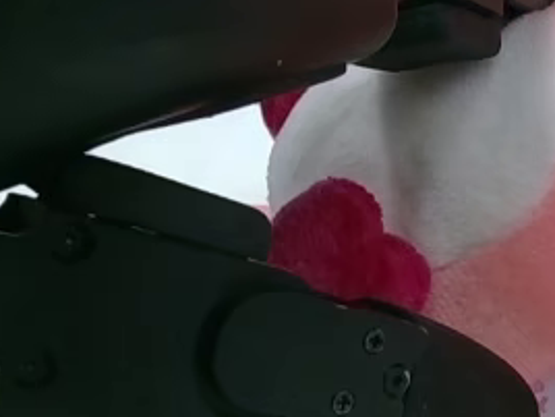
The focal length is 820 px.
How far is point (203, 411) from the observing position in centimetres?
9.3

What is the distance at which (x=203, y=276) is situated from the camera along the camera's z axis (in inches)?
3.71

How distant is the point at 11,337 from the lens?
0.276 feet

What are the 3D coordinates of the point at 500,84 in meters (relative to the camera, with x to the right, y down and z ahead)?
(0.036, -0.020, 0.129)

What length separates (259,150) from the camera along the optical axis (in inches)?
12.59

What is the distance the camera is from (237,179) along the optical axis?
31.3 cm

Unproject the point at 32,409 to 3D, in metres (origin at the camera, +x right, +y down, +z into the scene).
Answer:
(-0.024, 0.020, 0.085)

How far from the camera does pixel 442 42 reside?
0.12 m

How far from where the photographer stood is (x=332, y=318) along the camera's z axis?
99 millimetres

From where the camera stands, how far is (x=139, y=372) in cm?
9.0

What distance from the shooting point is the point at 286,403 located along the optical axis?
0.10m
